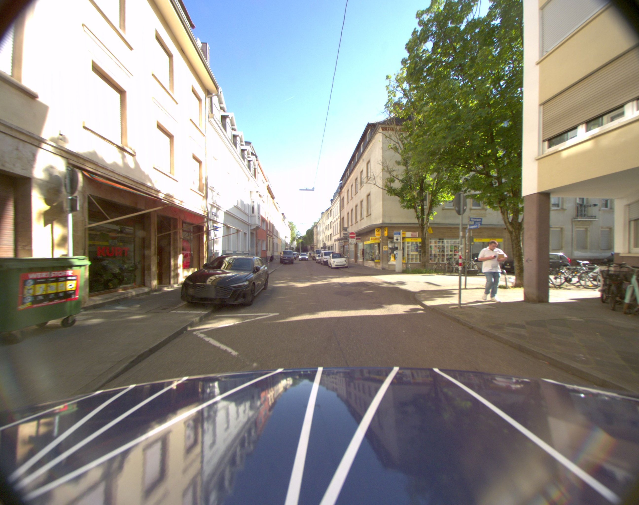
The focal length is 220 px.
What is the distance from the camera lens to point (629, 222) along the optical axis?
6525 millimetres

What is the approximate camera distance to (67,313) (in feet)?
13.8

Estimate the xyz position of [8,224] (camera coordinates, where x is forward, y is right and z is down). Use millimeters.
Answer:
(4212, -5868, -577)

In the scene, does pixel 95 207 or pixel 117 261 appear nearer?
pixel 95 207

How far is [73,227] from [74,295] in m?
1.87

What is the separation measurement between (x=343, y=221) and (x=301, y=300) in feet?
98.3

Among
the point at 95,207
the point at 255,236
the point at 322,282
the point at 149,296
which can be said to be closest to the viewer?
the point at 95,207

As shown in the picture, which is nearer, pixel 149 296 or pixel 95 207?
pixel 95 207

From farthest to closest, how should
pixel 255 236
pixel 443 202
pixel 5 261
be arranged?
pixel 255 236 > pixel 443 202 > pixel 5 261

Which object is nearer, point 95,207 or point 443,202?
point 95,207

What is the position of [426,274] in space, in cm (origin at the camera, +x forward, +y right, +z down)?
(1536, 727, 130)

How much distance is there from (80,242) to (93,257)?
1808 millimetres

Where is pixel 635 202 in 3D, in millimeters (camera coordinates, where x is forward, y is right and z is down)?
(5957, 8352, -1395)

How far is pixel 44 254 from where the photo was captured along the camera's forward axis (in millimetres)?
4562

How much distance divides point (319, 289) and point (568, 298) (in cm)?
886

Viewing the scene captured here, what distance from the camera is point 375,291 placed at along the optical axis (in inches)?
373

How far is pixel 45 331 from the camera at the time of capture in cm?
388

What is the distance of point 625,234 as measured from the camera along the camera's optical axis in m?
6.58

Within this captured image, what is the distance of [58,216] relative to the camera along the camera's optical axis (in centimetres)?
480

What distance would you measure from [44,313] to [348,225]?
3086 centimetres

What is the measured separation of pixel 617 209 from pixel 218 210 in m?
16.9

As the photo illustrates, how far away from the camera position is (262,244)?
28.3m

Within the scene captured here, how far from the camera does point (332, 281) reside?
12.8 metres
